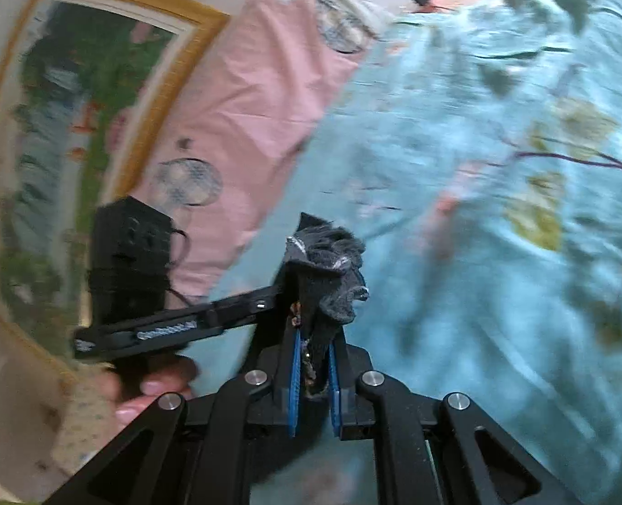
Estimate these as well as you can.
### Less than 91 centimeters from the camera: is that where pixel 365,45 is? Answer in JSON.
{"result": true}

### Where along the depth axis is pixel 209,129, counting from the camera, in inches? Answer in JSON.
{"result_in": 23.2}

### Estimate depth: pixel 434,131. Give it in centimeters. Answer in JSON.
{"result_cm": 18.6}

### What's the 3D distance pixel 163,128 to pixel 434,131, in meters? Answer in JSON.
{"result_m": 0.765}

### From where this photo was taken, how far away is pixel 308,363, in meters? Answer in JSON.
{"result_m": 0.097}

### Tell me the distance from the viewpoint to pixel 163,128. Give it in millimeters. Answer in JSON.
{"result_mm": 676}

